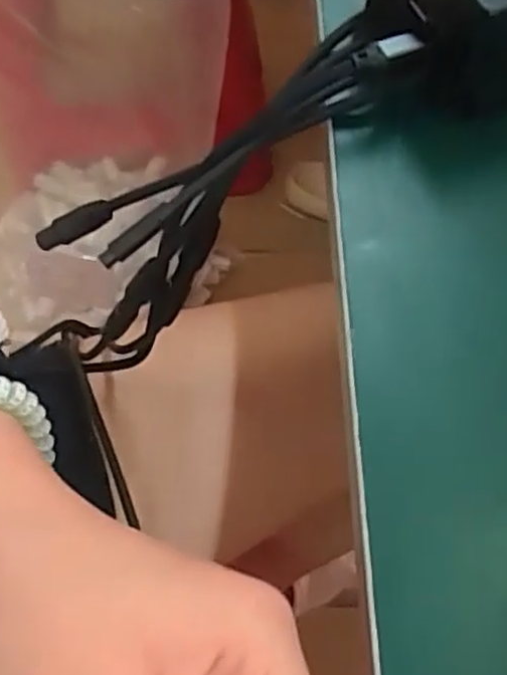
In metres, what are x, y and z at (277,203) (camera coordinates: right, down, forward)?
(0.038, -0.207, 1.128)

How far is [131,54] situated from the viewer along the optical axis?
657 mm

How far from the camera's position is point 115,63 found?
0.67 m

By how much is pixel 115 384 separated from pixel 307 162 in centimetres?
79.4

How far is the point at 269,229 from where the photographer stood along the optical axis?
1.09m

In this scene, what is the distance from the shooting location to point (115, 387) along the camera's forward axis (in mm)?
413

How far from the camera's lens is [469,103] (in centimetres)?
25.8

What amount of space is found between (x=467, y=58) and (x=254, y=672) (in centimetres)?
19.5

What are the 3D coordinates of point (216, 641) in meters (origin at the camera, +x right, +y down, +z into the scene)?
(-0.008, 0.072, 0.175)

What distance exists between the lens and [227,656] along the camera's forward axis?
17.3cm

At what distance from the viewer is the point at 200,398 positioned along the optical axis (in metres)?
0.41

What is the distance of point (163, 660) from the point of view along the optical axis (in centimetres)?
17.1

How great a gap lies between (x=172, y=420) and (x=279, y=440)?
0.198ft

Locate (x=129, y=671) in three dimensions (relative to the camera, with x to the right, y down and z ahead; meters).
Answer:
(-0.028, 0.075, 0.167)

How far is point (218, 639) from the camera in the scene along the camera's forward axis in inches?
6.88

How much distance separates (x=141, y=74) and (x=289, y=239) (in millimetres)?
443

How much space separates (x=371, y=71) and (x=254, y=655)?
0.19 metres

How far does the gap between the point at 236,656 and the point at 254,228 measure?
96.0cm
